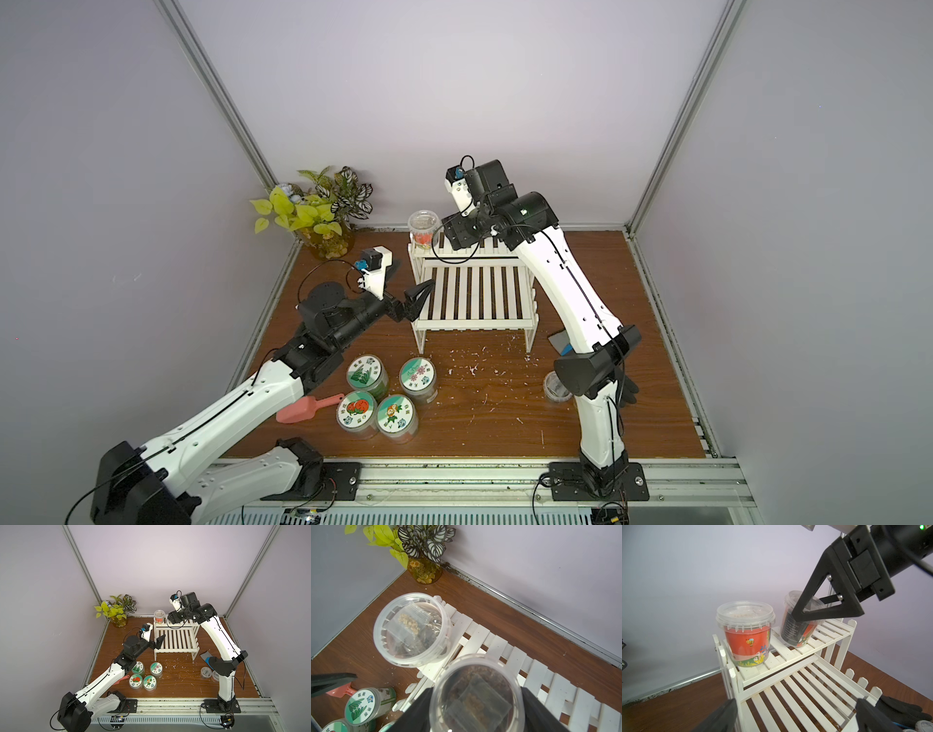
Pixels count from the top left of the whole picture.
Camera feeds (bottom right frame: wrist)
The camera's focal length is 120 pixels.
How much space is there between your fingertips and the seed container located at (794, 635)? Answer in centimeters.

Approximately 10.3 cm.

